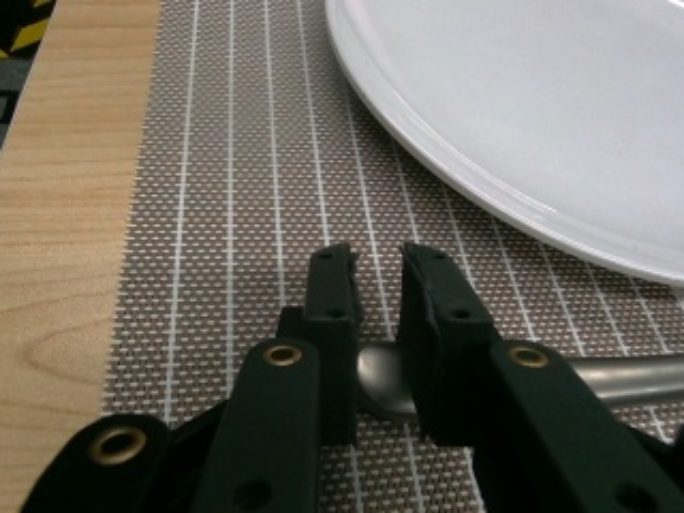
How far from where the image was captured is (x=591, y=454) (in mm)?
52

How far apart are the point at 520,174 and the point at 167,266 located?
108mm

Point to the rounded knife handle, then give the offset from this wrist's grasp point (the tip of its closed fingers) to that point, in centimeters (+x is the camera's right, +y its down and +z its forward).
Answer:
(387, 379), offset (0.1, 1.7, -2.2)

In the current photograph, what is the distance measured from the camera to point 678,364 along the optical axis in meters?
0.101

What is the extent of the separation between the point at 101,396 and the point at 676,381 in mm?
121

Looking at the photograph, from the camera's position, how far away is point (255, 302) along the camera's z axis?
0.113 metres

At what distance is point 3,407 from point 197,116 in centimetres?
9.2

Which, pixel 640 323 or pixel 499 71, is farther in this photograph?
pixel 499 71

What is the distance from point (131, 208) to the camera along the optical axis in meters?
0.120

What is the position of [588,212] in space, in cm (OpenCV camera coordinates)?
(7.5, -1.3, 14.2)

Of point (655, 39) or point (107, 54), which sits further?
point (655, 39)

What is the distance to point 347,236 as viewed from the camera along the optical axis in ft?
0.421

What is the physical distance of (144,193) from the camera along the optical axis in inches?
4.87

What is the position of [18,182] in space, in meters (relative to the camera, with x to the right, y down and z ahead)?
(-0.085, -0.019, 0.119)

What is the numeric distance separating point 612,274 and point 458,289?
0.081m

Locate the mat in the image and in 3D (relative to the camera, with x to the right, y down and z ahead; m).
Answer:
(231,182), at (-0.031, -0.021, 0.131)

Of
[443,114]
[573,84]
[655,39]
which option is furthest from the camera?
[655,39]

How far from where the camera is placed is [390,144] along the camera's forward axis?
15.0 centimetres

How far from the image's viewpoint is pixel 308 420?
5.7cm
